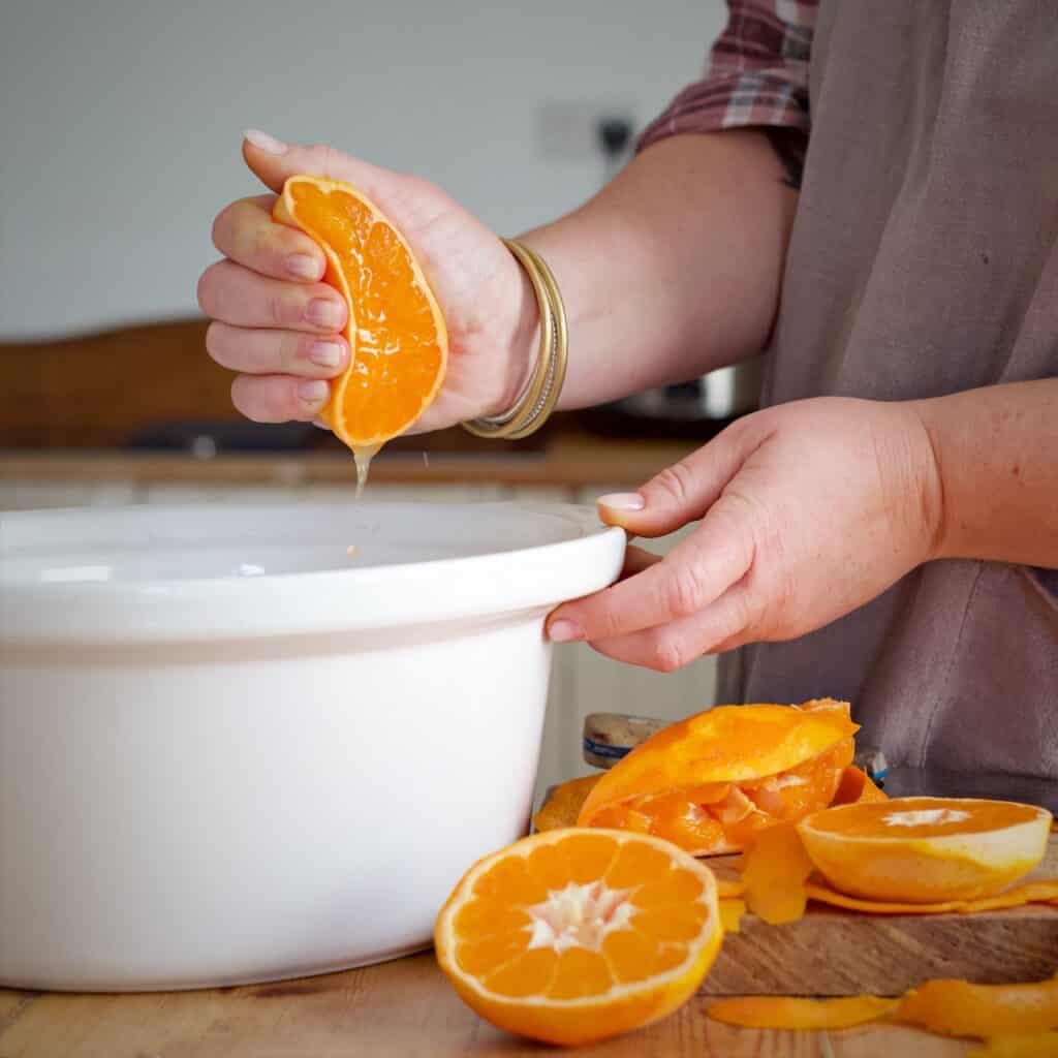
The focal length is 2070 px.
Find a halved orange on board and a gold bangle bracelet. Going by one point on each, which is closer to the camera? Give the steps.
Halved orange on board: at (580, 934), depth ≈ 48.9 cm
Gold bangle bracelet: at (545, 358), depth ≈ 72.9 cm
Comparison: 48.9 < 72.9
Closer: halved orange on board
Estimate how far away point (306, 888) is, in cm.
51.8
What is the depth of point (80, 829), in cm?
50.3
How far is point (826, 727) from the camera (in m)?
0.571
